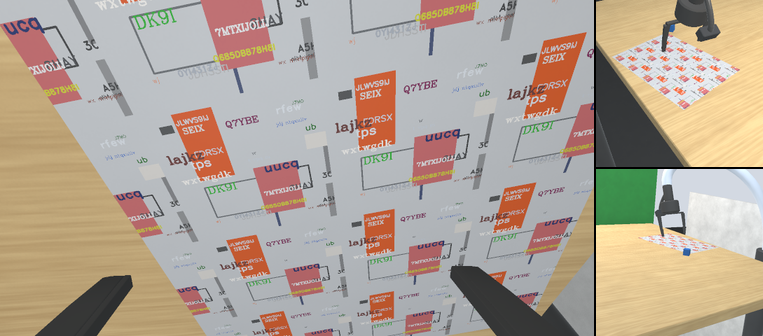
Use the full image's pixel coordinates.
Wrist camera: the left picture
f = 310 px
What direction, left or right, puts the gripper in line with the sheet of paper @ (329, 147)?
That's right.

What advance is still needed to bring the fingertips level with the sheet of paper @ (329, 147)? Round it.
3 cm forward.

